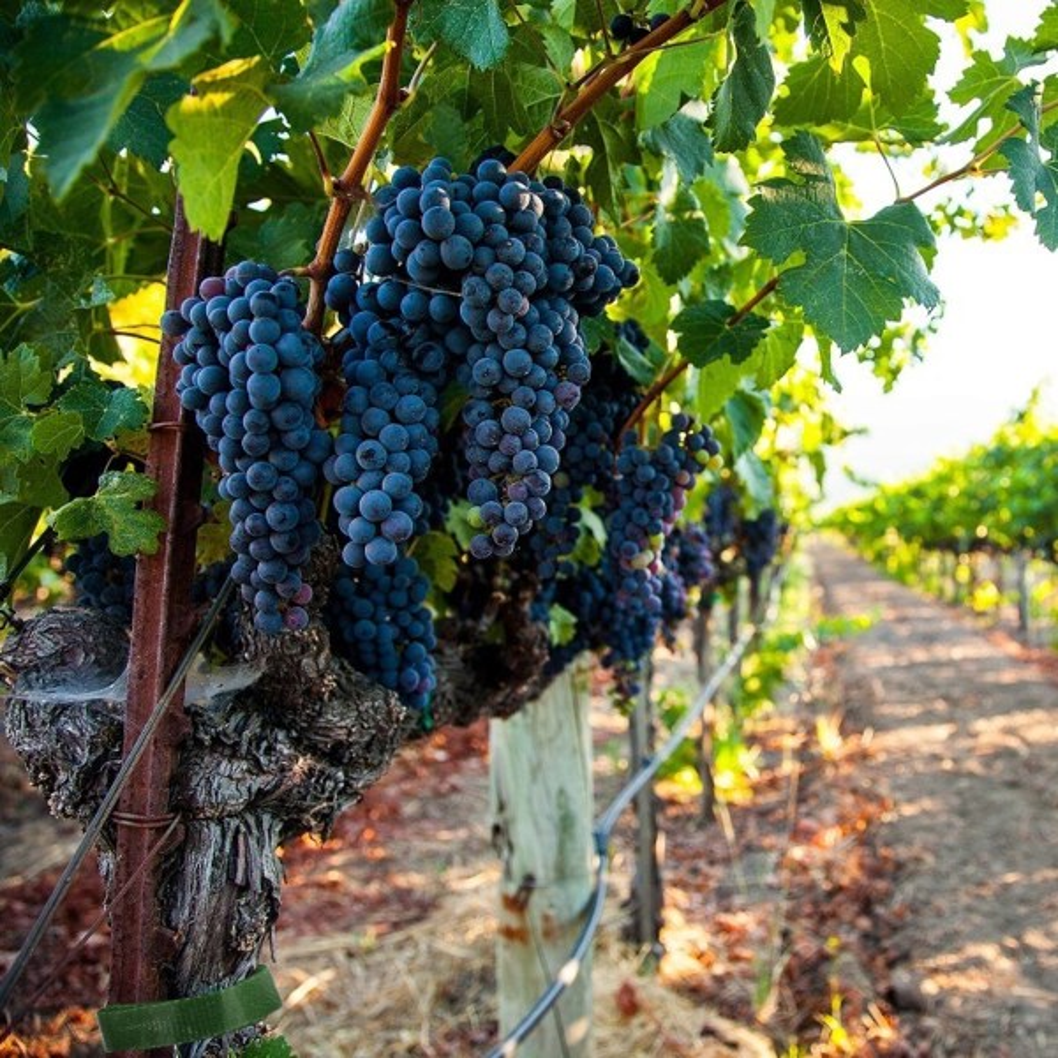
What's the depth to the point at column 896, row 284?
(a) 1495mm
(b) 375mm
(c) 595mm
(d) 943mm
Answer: (d)
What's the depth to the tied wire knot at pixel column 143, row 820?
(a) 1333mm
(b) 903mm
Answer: (b)
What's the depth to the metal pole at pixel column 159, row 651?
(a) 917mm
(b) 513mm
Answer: (a)
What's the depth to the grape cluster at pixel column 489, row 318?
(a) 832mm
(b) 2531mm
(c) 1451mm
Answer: (a)
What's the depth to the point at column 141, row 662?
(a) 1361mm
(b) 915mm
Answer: (b)
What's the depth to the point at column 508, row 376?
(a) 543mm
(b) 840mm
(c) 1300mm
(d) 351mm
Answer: (b)
